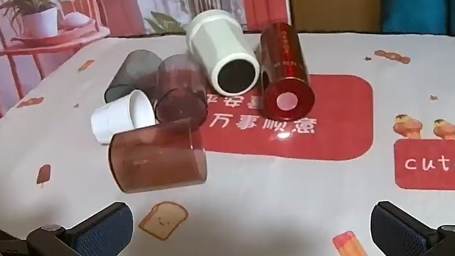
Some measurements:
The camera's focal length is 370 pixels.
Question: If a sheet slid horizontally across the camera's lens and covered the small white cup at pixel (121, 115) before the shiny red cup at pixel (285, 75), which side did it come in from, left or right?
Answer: left

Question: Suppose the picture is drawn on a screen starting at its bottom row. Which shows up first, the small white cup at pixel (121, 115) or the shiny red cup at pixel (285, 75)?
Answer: the small white cup

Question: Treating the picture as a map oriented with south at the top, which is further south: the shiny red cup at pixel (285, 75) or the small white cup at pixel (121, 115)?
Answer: the shiny red cup

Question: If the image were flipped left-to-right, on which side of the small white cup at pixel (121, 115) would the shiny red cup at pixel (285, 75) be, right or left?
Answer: left

